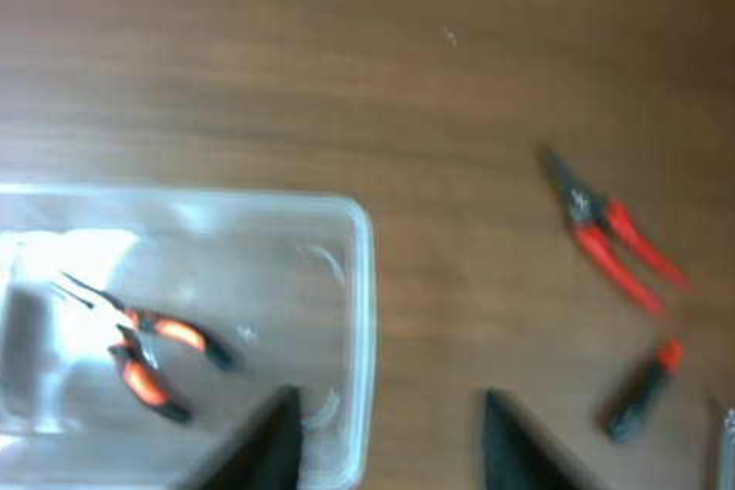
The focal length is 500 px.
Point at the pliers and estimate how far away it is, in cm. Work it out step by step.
Location: (598, 214)
Endpoints: (586, 251), (626, 213)
Size in pixels = sqrt((626 - 586)**2 + (251 - 213)**2) = 55 px
True size ~ 5.0 cm
Distance = focal length * true size / size in pixels = 500 * 5.0 / 55 = 45.5 cm
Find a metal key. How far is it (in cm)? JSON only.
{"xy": [731, 423], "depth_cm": 41.6}
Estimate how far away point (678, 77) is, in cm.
47.8
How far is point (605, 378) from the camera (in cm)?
41.7
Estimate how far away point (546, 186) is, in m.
0.447
